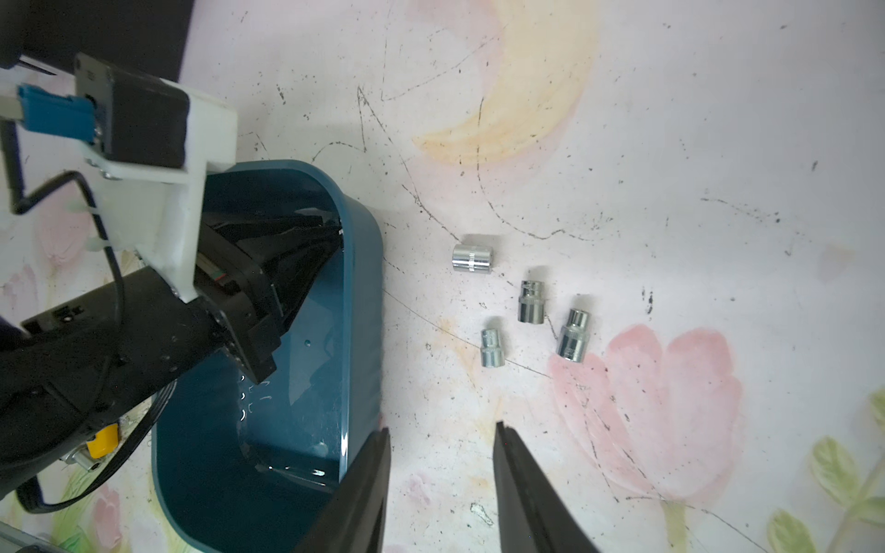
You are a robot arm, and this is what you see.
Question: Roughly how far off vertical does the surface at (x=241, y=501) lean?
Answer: about 5°

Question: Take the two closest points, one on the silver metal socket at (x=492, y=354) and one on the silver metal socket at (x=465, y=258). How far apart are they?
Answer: about 37 millimeters

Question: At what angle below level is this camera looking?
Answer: about 74°

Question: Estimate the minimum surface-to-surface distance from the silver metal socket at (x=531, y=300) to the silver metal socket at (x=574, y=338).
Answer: about 13 millimeters

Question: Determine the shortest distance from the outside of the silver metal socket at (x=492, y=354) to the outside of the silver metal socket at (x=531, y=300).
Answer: about 18 millimeters

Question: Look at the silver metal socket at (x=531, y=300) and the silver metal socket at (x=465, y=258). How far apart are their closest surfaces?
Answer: about 23 millimeters

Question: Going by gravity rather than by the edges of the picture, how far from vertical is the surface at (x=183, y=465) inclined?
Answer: about 9°

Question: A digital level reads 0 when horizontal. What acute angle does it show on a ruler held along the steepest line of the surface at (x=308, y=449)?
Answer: about 2°

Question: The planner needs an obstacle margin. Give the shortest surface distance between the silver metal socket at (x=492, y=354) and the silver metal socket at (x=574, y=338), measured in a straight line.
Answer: about 34 millimeters

